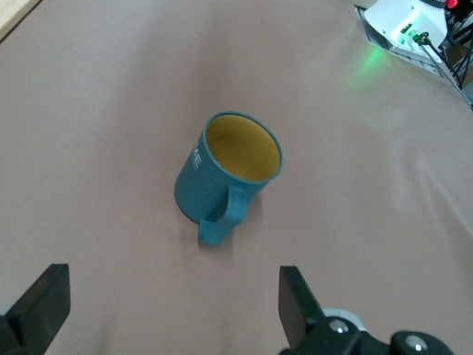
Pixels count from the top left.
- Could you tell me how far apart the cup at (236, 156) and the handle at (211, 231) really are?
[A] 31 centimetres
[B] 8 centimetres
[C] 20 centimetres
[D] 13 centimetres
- [B]
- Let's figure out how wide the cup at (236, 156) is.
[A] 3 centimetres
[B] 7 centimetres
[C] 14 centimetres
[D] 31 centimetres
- [B]
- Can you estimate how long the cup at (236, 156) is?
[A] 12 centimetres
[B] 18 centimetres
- [A]
